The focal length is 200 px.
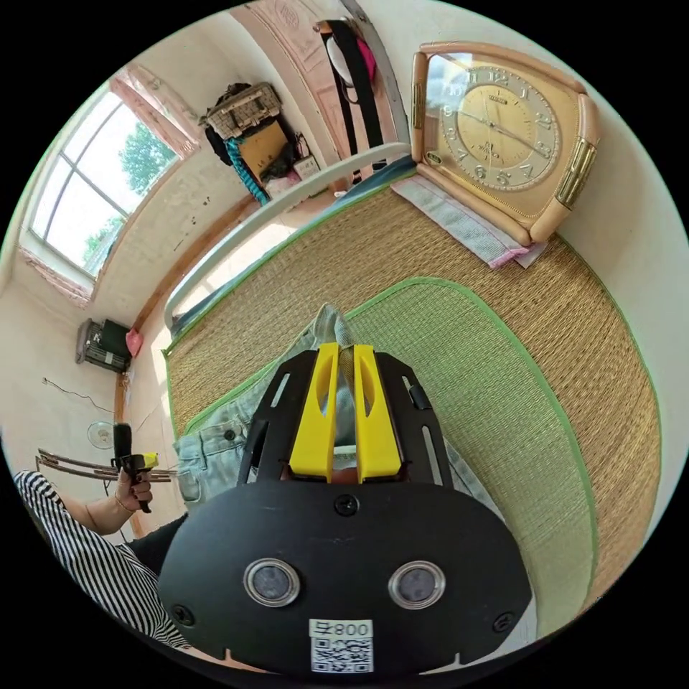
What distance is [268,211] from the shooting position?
32.6 centimetres

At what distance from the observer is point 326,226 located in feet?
1.167

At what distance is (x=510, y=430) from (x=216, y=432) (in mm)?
403

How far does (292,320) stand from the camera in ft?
1.037

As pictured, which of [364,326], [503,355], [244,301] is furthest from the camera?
[244,301]

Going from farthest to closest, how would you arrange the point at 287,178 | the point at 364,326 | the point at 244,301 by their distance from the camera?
the point at 287,178 > the point at 244,301 > the point at 364,326

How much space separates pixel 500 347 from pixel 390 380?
19.9cm

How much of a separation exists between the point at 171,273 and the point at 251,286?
2480mm

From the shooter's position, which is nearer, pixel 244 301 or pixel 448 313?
pixel 448 313

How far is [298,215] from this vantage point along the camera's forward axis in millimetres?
1240

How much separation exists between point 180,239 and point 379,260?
2.450 metres

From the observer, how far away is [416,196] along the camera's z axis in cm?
29.3

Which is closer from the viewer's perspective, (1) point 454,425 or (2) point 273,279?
(1) point 454,425

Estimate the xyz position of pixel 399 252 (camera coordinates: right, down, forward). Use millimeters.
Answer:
(83, -152, 287)

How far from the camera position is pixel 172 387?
0.377m

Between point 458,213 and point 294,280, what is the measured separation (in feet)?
1.006

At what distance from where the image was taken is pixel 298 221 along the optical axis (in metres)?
1.210

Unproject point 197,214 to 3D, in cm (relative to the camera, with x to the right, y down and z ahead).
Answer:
(-150.5, -137.4, 142.9)

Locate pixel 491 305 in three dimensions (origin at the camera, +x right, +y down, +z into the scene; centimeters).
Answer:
(19.0, -5.9, 21.9)

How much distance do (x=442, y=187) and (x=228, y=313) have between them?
495 millimetres

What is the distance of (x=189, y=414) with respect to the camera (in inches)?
13.24

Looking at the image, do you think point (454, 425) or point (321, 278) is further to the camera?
point (321, 278)

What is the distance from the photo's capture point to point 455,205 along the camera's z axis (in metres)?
0.260
